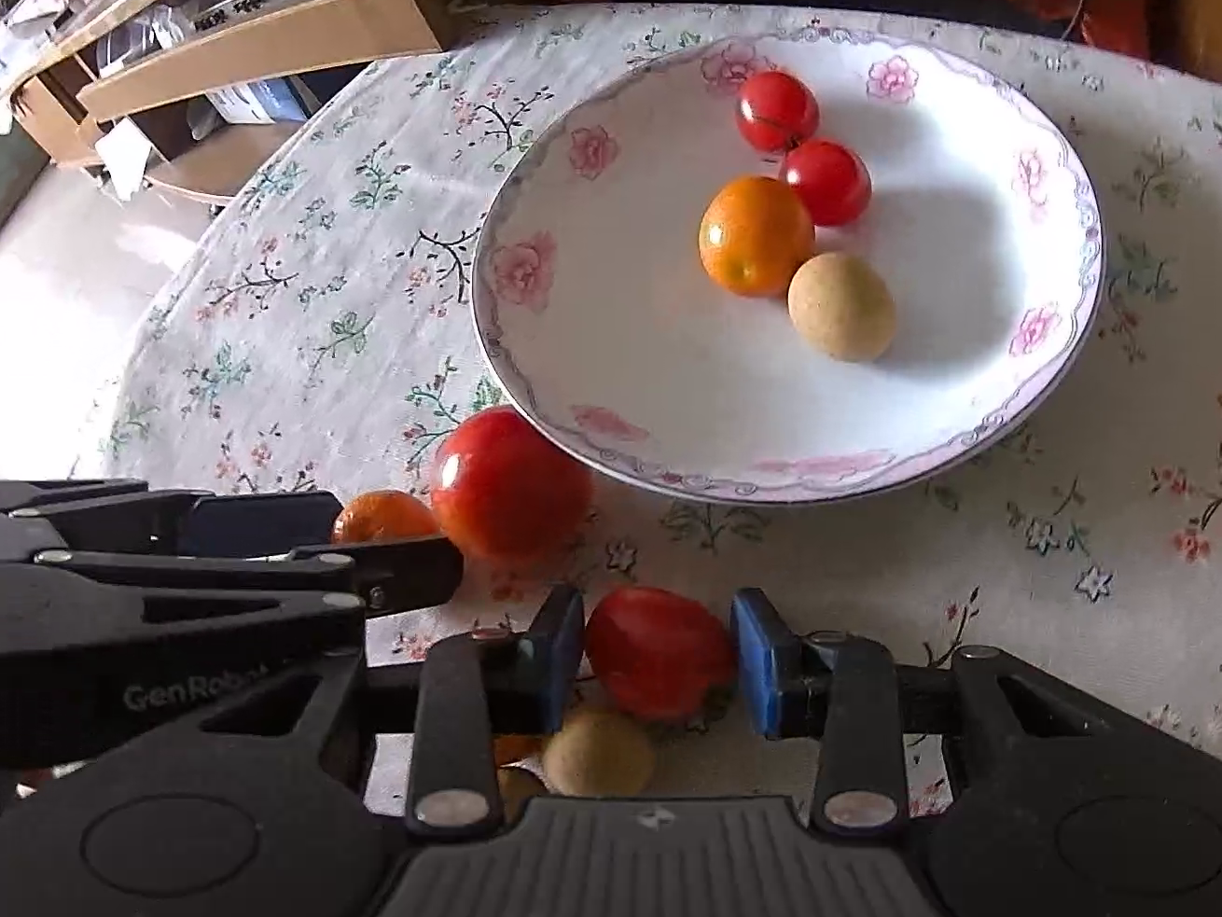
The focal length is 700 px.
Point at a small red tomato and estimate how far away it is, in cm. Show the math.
Pixel: (659, 653)
Endpoints: (603, 597), (708, 703)
Apparent span = sqrt((708 - 603)^2 + (703 - 597)^2) = 149 px
Actual span ≈ 3.0 cm
Depth = focal length * actual span / apparent span = 700 * 3.0 / 149 = 14.1 cm
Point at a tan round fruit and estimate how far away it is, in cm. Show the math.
Pixel: (841, 305)
Endpoints: (802, 265), (883, 353)
Apparent span = sqrt((883 - 802)^2 + (353 - 265)^2) = 120 px
Actual span ≈ 3.1 cm
Depth = focal length * actual span / apparent span = 700 * 3.1 / 120 = 18.1 cm
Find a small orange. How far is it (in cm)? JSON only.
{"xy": [384, 518], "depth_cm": 18.1}
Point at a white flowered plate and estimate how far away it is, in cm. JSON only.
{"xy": [650, 317], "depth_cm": 20.9}
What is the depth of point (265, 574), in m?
0.122
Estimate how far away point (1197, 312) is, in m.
0.164
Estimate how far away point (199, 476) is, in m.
0.239
